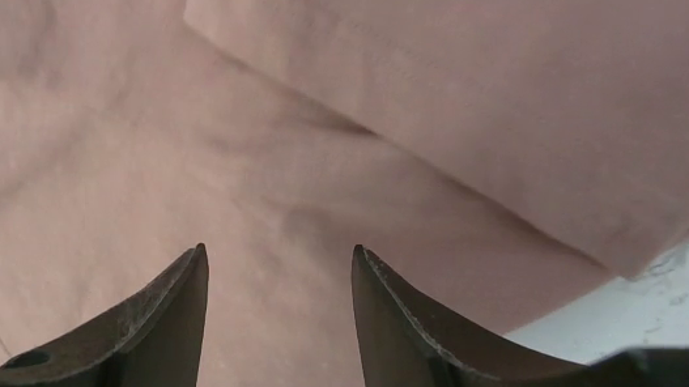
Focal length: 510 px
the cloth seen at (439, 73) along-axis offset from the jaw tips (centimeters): 4.7
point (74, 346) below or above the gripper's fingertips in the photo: below
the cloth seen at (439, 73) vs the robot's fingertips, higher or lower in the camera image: higher
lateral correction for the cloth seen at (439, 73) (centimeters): 4.9 to the right
